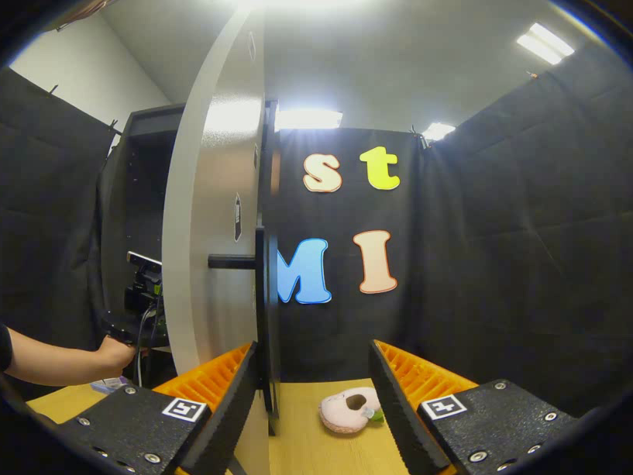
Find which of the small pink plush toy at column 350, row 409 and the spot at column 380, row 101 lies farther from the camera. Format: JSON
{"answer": "spot at column 380, row 101"}
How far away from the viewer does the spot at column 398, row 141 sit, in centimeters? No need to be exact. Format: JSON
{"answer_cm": 109}
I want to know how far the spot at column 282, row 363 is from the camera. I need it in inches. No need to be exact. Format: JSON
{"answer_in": 32}
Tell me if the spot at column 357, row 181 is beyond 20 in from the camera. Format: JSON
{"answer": true}
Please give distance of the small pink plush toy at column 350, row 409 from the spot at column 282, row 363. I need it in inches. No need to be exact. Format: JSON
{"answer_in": 16}
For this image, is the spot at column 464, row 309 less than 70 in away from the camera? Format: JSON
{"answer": true}
